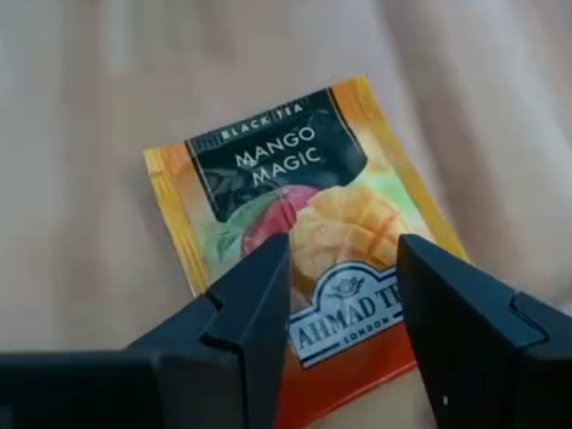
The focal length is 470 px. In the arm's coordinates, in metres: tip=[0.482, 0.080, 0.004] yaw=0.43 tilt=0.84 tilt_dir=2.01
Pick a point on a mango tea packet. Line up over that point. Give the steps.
Mango tea packet: at (299, 223)
Going straight down, the gripper lands at: (351, 260)
Offset right in the image: about -0.012 m
Offset up in the image: about 0.009 m
Image right, in the arm's axes = (cos(yaw), sin(yaw)) = (cos(0.43), sin(0.43)) = (0.909, 0.417)
Image up, in the arm's axes = (-sin(yaw), cos(yaw)) = (-0.417, 0.909)
Move = offset right * image right + offset up * image up = -0.012 * (0.909, 0.417) + 0.009 * (-0.417, 0.909) = (-0.015, 0.003) m
Target = tip + move = (0.482, 0.080) + (-0.015, 0.003) = (0.467, 0.083) m
Length of the move = sqrt((-0.015)^2 + 0.003^2) = 0.015 m
Lined up before the move (within 0.02 m)? 0.015 < 0.02, so yes
